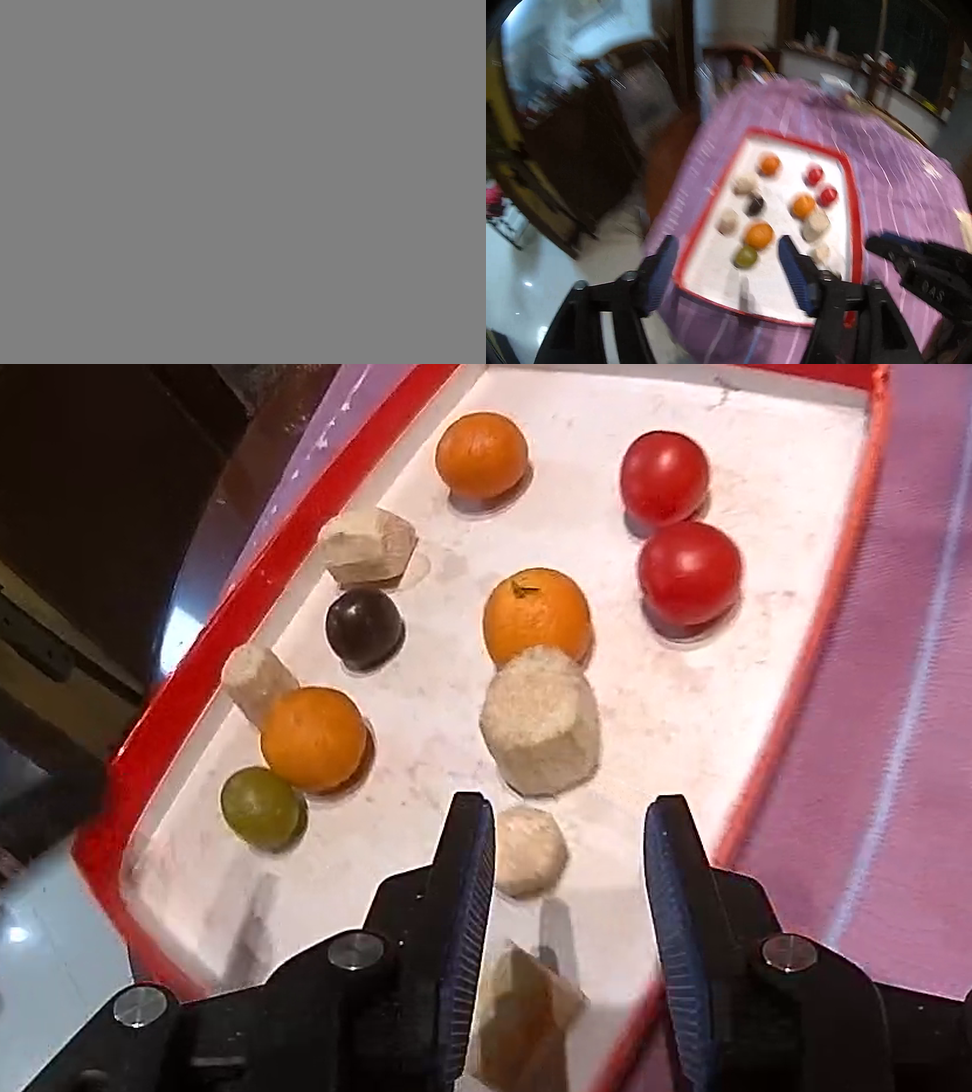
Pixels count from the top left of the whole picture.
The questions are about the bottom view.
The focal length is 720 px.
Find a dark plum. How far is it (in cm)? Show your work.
Position in the image: (363, 625)
Edges: (339, 594), (388, 660)
Size in pixels = sqrt((388 - 339)**2 + (660 - 594)**2) = 82 px
True size ~ 2.9 cm
Depth = focal length * true size / size in pixels = 720 * 2.9 / 82 = 25.5 cm
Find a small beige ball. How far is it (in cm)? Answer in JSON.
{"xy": [529, 851], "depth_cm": 18.2}
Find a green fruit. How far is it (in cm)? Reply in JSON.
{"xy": [263, 807], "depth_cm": 21.0}
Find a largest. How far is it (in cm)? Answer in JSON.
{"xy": [540, 723], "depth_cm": 18.7}
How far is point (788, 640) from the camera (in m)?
0.211
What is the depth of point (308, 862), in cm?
21.4
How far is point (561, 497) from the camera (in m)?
0.273
